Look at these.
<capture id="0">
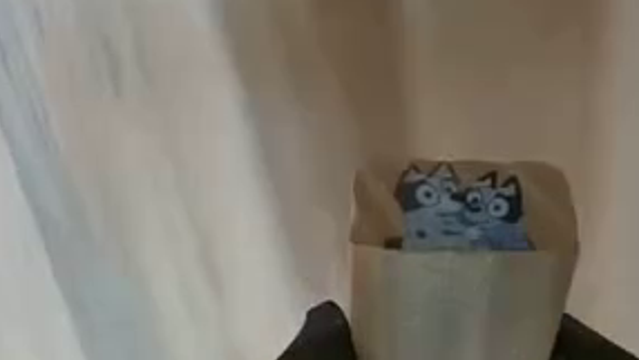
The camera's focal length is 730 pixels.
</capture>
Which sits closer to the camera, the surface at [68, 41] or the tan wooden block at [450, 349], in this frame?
Looks like the tan wooden block at [450, 349].
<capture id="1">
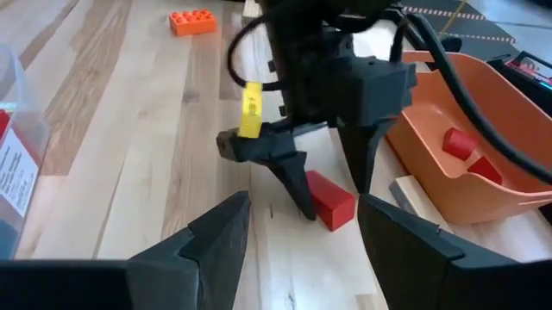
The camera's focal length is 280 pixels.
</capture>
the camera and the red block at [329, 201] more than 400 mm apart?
No.
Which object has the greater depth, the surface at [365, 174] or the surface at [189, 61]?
The more distant is the surface at [189, 61].
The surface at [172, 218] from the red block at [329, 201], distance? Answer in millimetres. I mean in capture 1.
137 mm or so.
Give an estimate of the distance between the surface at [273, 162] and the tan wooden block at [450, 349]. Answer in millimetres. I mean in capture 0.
approx 81 mm
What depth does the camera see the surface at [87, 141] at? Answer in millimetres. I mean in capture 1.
Close to 276 mm.
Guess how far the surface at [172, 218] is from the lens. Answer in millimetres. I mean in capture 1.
Around 239 mm.
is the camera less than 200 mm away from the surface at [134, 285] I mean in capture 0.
Yes.
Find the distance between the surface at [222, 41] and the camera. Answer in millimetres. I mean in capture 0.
I'd say 145 mm.
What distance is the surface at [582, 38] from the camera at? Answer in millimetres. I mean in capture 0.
I'd estimate 147 mm.
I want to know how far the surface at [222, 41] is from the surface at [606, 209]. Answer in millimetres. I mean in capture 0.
approx 95 mm
